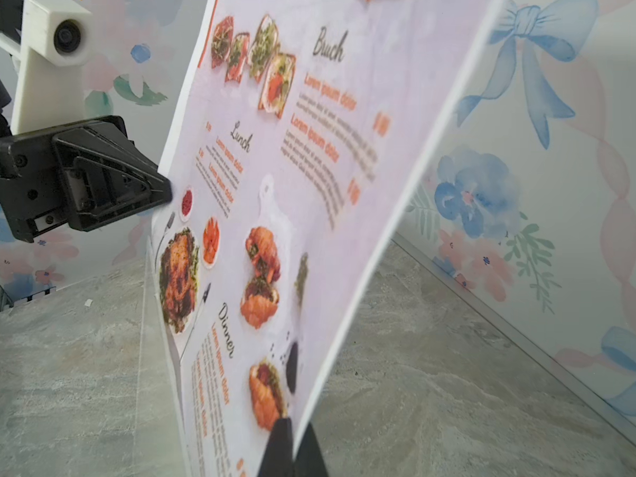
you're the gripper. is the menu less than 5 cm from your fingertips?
Nope.

